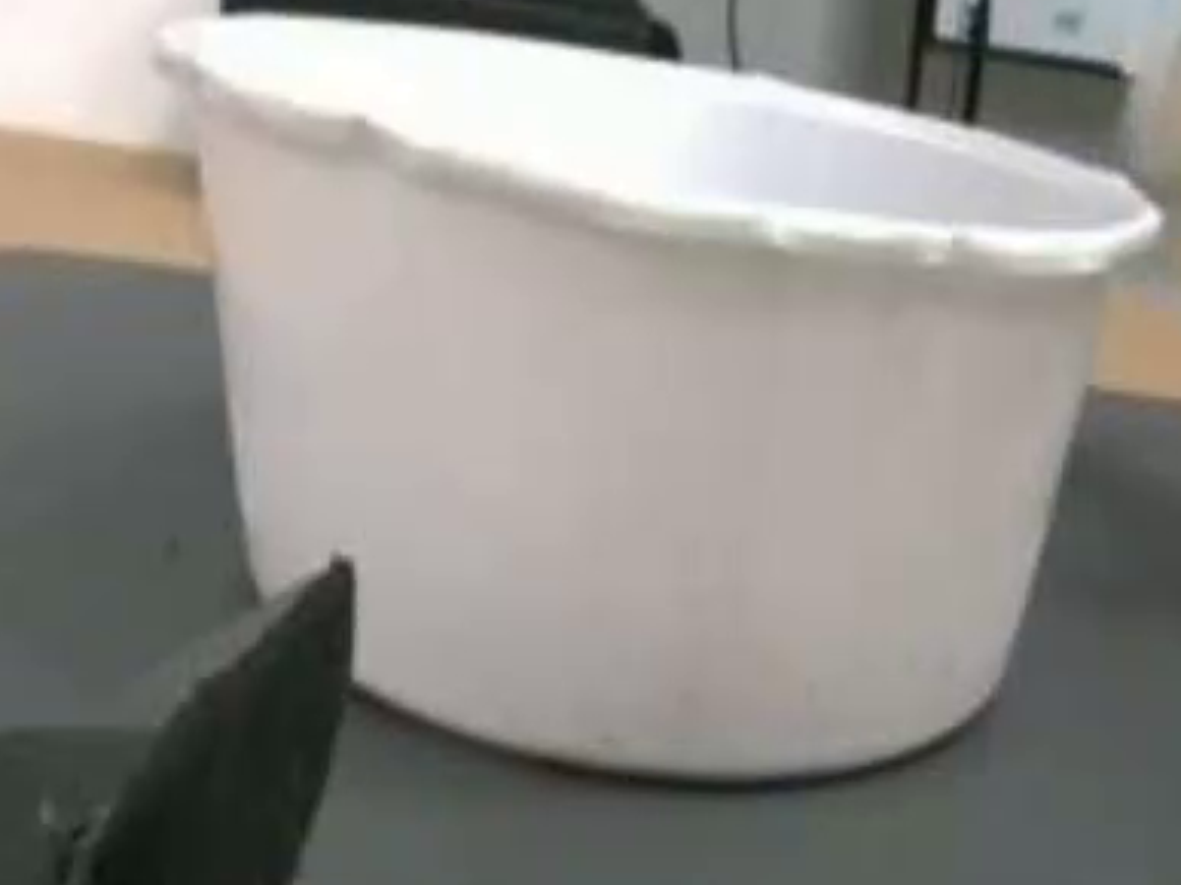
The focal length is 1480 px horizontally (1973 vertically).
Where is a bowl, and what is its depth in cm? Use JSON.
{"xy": [657, 410], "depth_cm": 27.9}
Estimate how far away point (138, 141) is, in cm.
81.0
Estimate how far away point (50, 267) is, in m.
0.565
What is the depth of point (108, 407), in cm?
44.9
